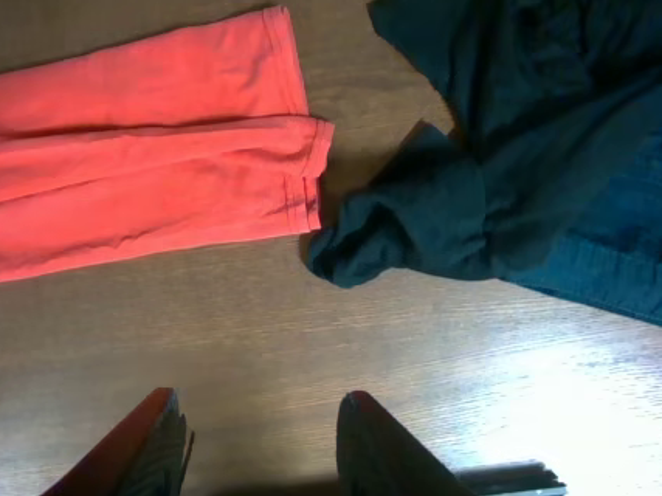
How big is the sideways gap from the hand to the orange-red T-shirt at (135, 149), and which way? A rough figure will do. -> 10cm left
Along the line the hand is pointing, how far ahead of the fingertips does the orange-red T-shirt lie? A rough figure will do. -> 31cm
